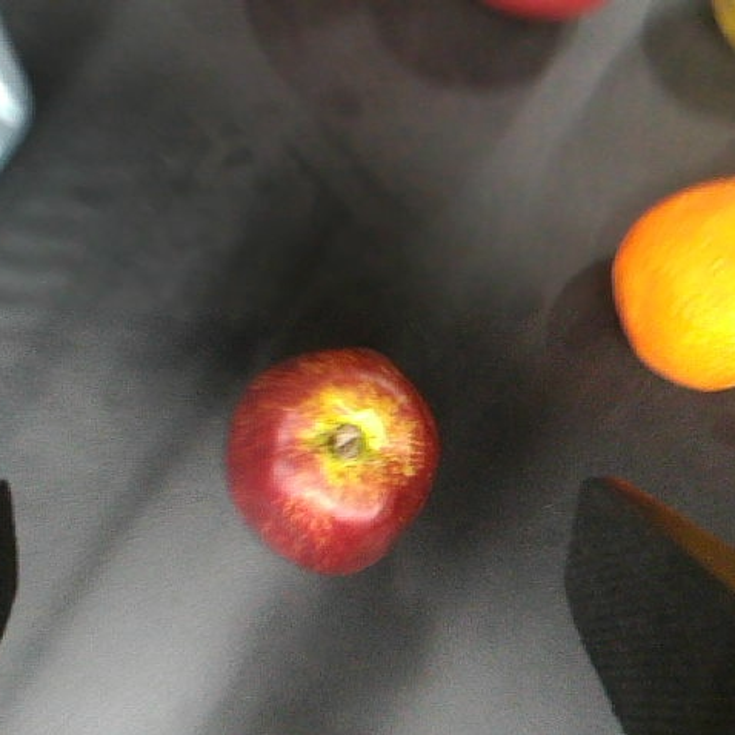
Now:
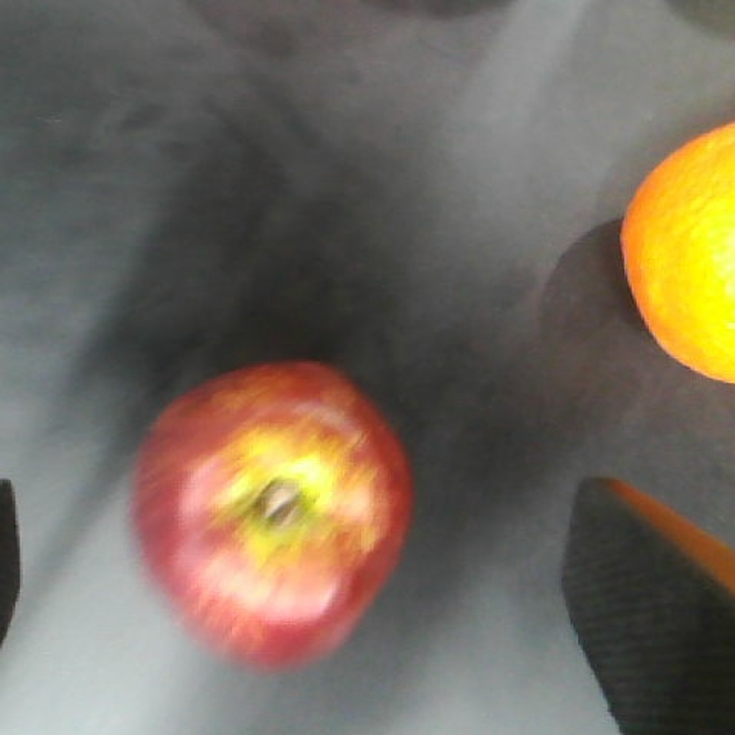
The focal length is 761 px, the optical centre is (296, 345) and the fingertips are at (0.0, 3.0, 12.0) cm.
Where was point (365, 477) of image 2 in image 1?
[408, 426]
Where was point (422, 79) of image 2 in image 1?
[460, 138]
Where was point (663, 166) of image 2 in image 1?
[645, 216]
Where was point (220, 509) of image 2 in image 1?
[304, 441]
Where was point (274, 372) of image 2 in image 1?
[343, 351]
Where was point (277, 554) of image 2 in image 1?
[344, 474]
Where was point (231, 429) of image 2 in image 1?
[312, 387]
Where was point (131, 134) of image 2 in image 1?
[229, 171]
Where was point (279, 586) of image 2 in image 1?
[344, 496]
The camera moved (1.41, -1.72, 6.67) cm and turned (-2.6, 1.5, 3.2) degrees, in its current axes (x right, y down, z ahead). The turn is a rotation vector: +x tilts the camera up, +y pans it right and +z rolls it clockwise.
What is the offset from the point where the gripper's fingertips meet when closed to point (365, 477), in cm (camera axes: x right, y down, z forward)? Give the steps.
In image 1: (408, 426)
Lens distortion: small
Corrected for the turn = (408, 426) rotated by (2.6, -1.5, -3.2) degrees = (391, 385)
Disparity in y = 385 - 477 = -92 px
Pixels from centre = 385 - 345 = 40 px
Depth = (focal length * move down - pixels from centre * move ahead) / disparity = (761 * (-1.72) - 40 * 6.67) / (-92) = (-1308.92 - 266.8) / (-92) = -1575.72 / (-92) = 17.1 cm
Right of the camera = (x - centre x) * depth / focal length = (365 - 296) * 17.1 / 761 = 1.6 cm
Down from the camera = (y - centre y) * depth / focal length = (477 - 345) * 17.1 / 761 = 3.0 cm
From the fingertips = (right, down, depth) - fingertips = (1.6, 3.0, 17.1) - (0.0, 3.0, 12.0) = (1.6, 0.0, 5.1) cm
Between the fingers? no
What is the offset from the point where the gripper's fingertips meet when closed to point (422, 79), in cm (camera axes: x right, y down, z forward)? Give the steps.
In image 1: (460, 138)
Lens distortion: small
Corrected for the turn = (460, 138) rotated by (2.6, -1.5, -3.2) degrees = (429, 93)
Disparity in y = 93 - 79 = 14 px
Pixels from centre = 93 - 345 = -252 px
Depth = (focal length * move down - pixels from centre * move ahead) / disparity = (761 * (-1.72) - (-252) * 6.67) / 14 = (-1308.92 - (-1680.84)) / 14 = 371.92 / 14 = 26.6 cm
Right of the camera = (x - centre x) * depth / focal length = (422 - 296) * 26.6 / 761 = 4.4 cm
Down from the camera = (y - centre y) * depth / focal length = (79 - 345) * 26.6 / 761 = -9.3 cm
From the fingertips = (right, down, depth) - fingertips = (4.4, -9.3, 26.6) - (0.0, 3.0, 12.0) = (4.4, -12.3, 14.6) cm
Between the fingers? no
